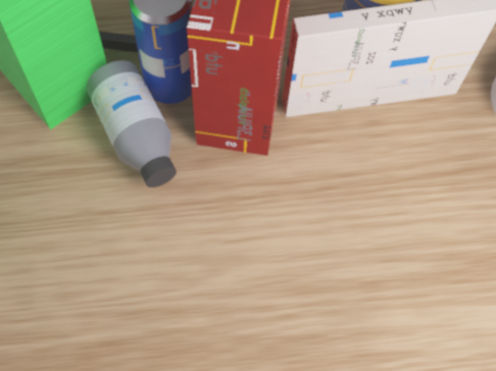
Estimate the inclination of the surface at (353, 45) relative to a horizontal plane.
About 90 deg.
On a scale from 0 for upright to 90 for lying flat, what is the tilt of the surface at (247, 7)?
About 90 deg.
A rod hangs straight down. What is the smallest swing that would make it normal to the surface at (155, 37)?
About 90 deg.
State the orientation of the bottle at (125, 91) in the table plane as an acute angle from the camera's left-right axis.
About 62 deg.
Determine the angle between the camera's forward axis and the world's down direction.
About 25 deg.
